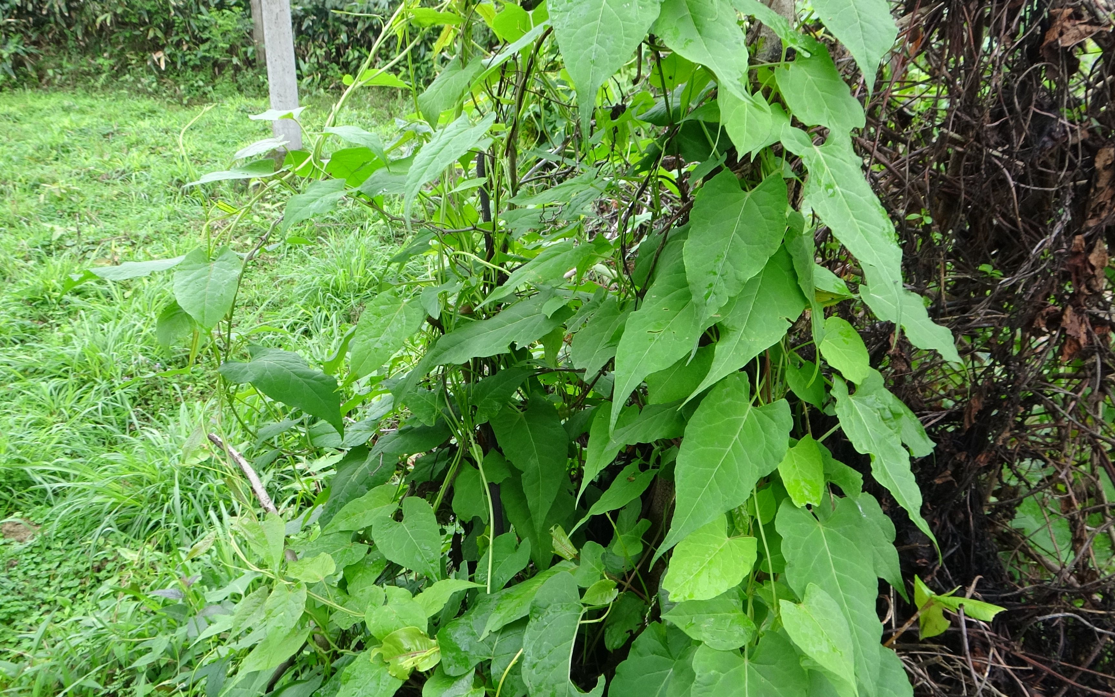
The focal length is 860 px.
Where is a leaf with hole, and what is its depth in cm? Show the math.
Pixel: (726, 455)
Edge pixels: (661, 553), (748, 381)
Size in pixels = √((748 - 661)² + (553 - 381)²) = 193 px
True size ≈ 15.8 cm
Distance = focal length × true size / size in pixels = 860 × 15.8 / 193 = 70.4 cm
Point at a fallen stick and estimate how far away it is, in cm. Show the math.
Pixel: (246, 473)
Edge pixels: (214, 433), (276, 512)
Size in pixels = √((276 - 214)² + (512 - 433)²) = 100 px
True size ≈ 13.8 cm
Distance = focal length × true size / size in pixels = 860 × 13.8 / 100 = 118.7 cm
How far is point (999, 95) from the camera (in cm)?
89.4
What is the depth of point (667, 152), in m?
0.815
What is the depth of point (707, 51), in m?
0.613
